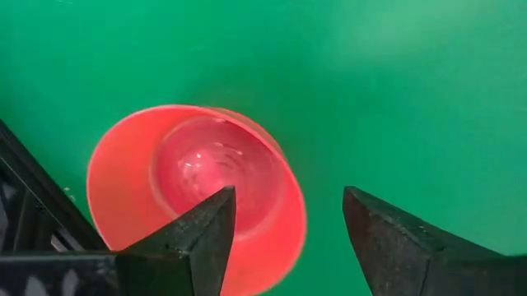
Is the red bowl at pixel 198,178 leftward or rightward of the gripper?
left

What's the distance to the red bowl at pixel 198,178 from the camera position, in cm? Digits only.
17.5

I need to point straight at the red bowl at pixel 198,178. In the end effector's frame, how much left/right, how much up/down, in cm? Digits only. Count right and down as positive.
(-5.5, 2.1)

